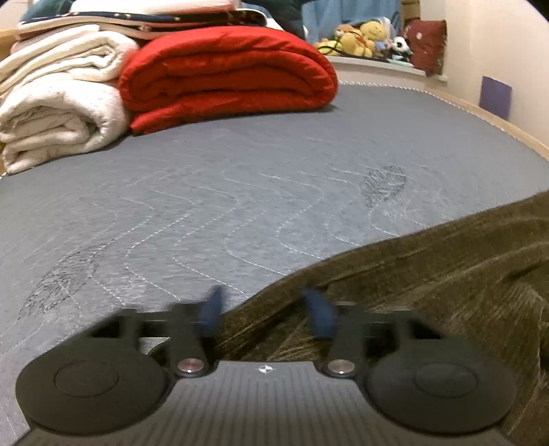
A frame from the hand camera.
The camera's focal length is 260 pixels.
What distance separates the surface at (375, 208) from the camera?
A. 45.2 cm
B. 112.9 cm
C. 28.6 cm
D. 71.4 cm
C.
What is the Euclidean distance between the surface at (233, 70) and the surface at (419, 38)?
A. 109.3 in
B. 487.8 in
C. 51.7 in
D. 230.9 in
C.
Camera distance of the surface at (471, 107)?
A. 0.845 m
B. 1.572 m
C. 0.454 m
A.
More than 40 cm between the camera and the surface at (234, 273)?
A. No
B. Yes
A.
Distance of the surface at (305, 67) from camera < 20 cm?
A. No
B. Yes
A.
